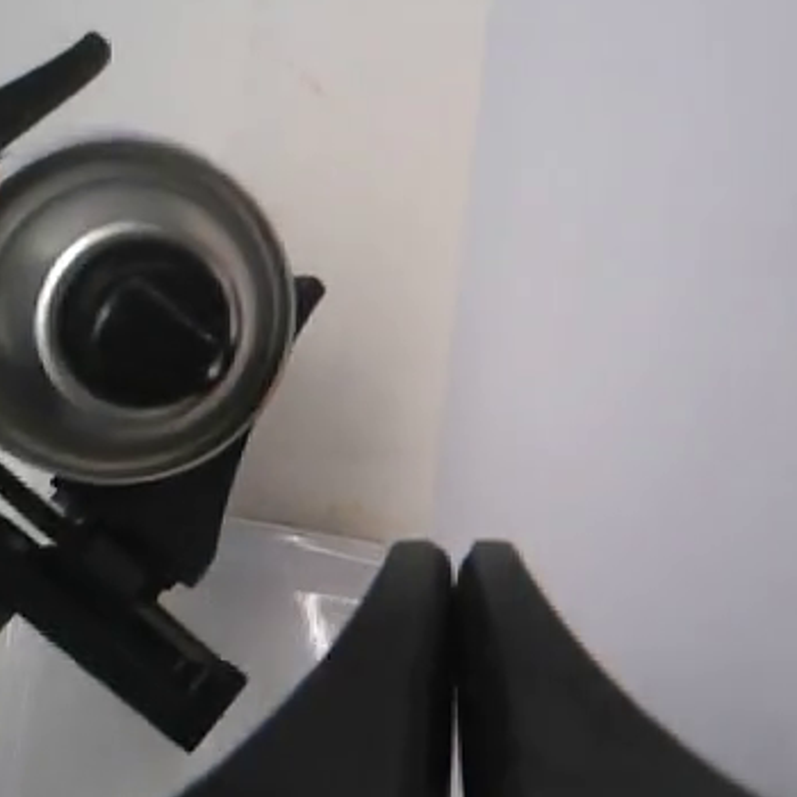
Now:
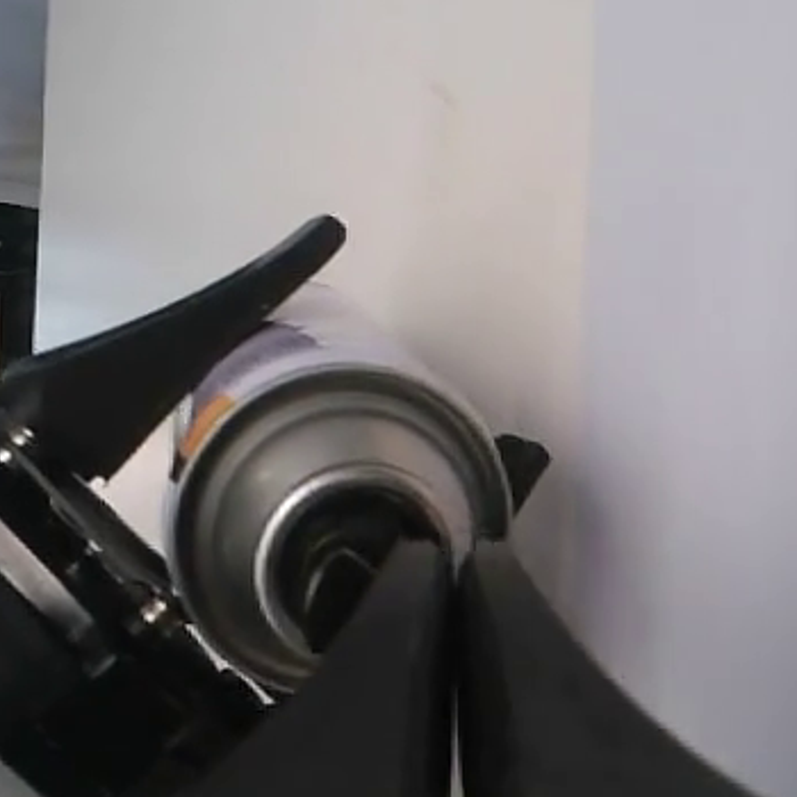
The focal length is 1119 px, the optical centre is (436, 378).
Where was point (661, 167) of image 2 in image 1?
[542, 169]
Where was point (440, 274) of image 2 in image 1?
[307, 254]
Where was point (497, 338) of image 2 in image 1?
[368, 309]
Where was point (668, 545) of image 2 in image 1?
[534, 473]
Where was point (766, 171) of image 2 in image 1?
[636, 176]
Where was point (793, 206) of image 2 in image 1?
[658, 203]
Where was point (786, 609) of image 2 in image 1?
[639, 512]
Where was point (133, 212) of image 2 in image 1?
out of view
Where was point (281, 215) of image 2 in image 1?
hidden
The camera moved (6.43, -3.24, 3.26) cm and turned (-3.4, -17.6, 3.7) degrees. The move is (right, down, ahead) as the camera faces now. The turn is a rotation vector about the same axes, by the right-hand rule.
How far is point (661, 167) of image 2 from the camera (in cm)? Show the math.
Match in image 1: (542, 169)
Lens distortion: small
Without the rotation = (542, 169) rotated by (3.4, 17.6, -3.7) degrees = (897, 60)
Disparity in x = 897 - 661 = 236 px
Pixels from centre = 897 - 436 = 461 px
Depth = (focal length · move right - pixels from centre · move ahead) / disparity = (1119 · 6.43 - 461 · 3.26) / 236 = (7195.17 - 1502.86) / 236 = 5692.31 / 236 = 24.1 cm
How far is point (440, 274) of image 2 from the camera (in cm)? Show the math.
Match in image 1: (307, 254)
Lens distortion: small
Without the rotation = (307, 254) rotated by (3.4, 17.6, -3.7) degrees = (644, 182)
Disparity in x = 644 - 440 = 204 px
Pixels from centre = 644 - 436 = 208 px
Depth = (focal length · move right - pixels from centre · move ahead) / disparity = (1119 · 6.43 - 208 · 3.26) / 204 = (7195.17 - 678.08) / 204 = 6517.09 / 204 = 31.9 cm
